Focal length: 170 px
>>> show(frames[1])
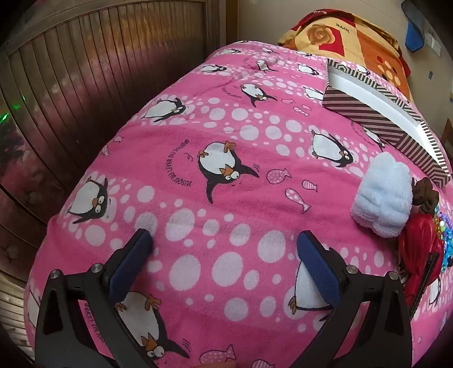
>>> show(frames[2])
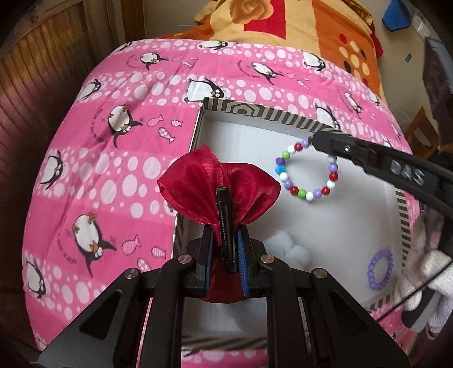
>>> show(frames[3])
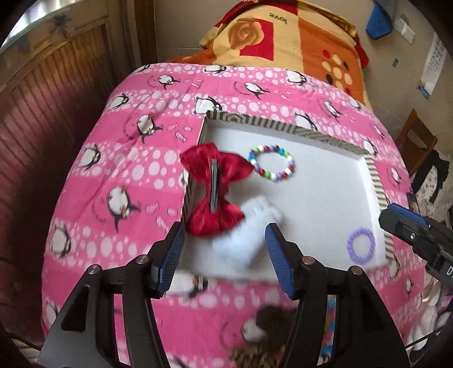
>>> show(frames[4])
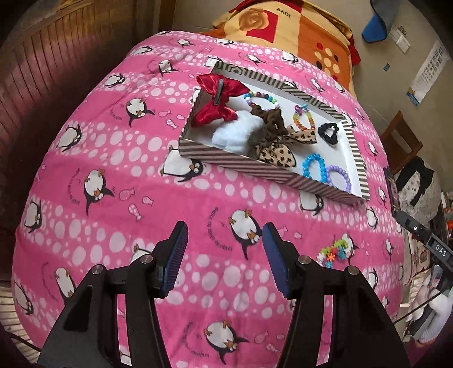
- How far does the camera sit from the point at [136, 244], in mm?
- 163 millimeters
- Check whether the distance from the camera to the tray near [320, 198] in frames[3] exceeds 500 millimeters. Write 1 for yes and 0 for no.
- 0
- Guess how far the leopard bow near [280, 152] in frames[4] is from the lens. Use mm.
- 213 millimeters
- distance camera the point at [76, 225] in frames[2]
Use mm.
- 126 millimeters
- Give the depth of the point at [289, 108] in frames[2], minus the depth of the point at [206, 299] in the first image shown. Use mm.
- 135 millimeters
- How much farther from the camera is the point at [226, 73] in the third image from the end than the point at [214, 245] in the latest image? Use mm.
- 40 millimeters
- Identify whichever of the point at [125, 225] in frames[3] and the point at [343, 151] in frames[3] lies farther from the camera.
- the point at [343, 151] in frames[3]
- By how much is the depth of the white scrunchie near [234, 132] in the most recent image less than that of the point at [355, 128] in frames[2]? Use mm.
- 31 millimeters
